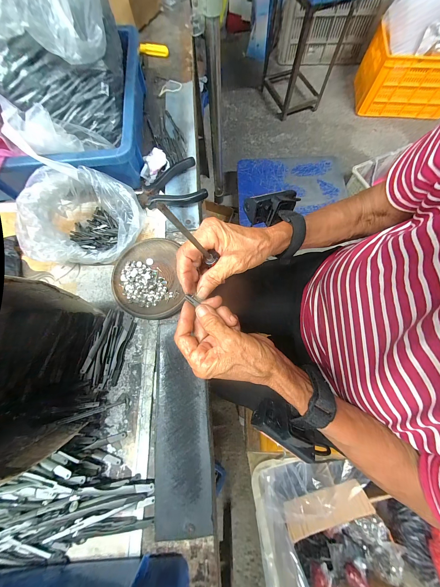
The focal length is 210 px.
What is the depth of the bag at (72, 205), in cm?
27.8
